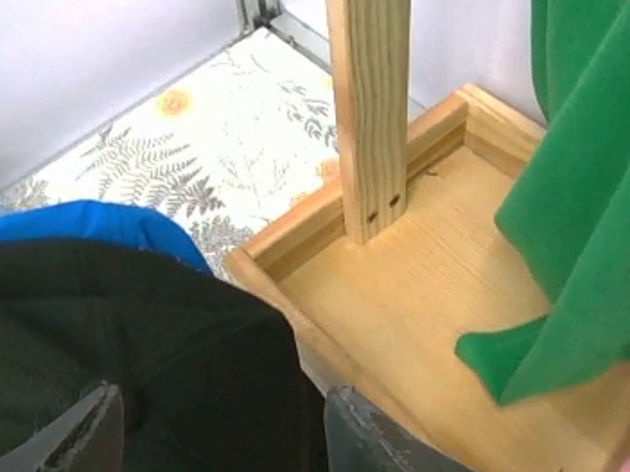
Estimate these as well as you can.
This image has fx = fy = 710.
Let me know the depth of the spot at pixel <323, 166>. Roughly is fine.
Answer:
about 0.60 m
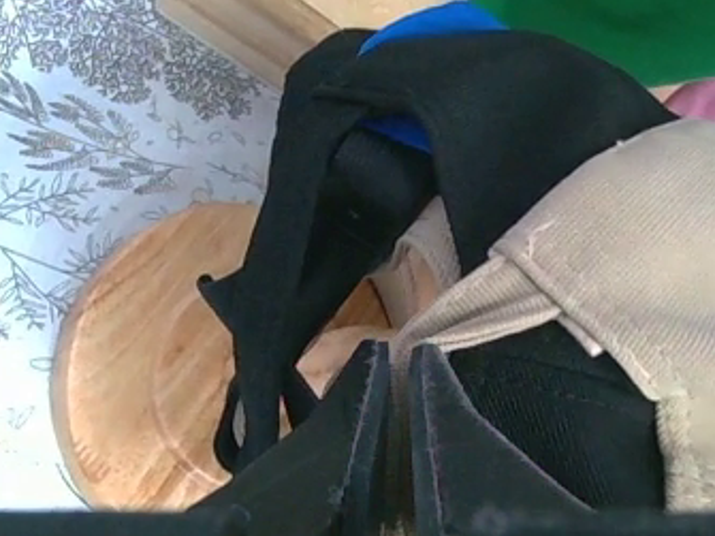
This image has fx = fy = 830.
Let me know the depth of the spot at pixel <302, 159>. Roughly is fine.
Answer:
about 0.19 m
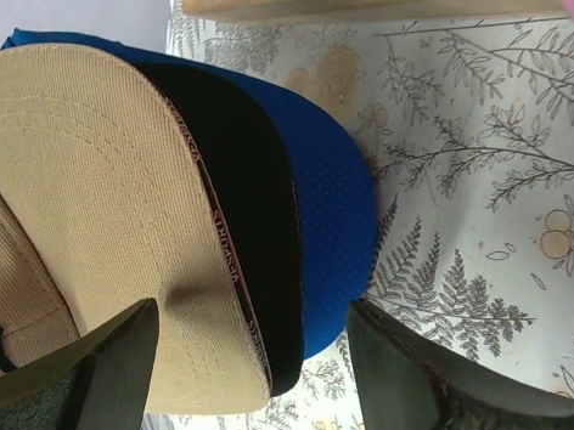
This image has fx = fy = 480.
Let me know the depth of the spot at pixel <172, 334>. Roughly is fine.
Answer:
about 0.15 m
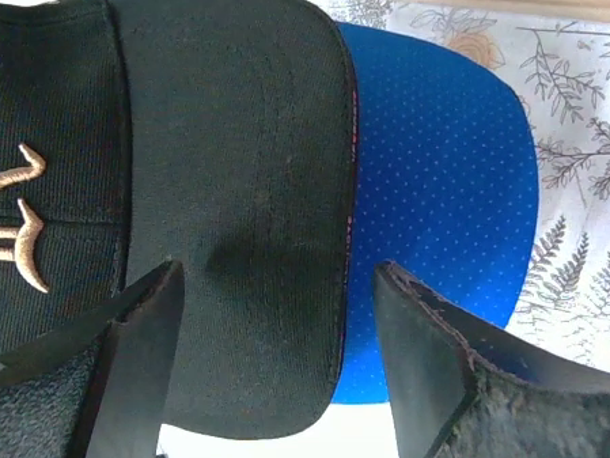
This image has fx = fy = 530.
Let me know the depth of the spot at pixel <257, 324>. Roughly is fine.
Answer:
about 0.16 m
